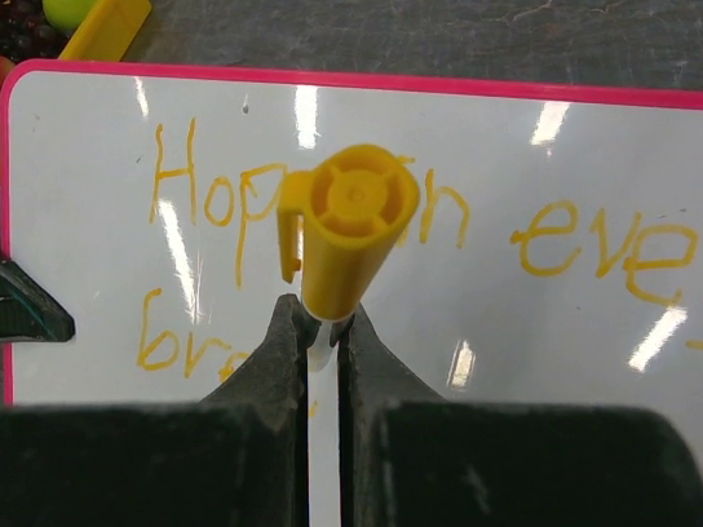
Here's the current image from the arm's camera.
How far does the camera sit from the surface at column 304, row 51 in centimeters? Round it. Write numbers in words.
Forty-nine centimetres.

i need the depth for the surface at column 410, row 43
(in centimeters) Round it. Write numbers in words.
Forty-six centimetres.

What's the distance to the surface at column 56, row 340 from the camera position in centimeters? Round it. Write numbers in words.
Twenty-six centimetres.

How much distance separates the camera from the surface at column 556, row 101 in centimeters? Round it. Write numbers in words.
Eighteen centimetres.

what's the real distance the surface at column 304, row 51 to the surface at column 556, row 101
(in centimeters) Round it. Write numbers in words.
Thirty-six centimetres.

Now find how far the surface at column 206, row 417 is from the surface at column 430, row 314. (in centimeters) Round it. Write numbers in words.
Eighteen centimetres.

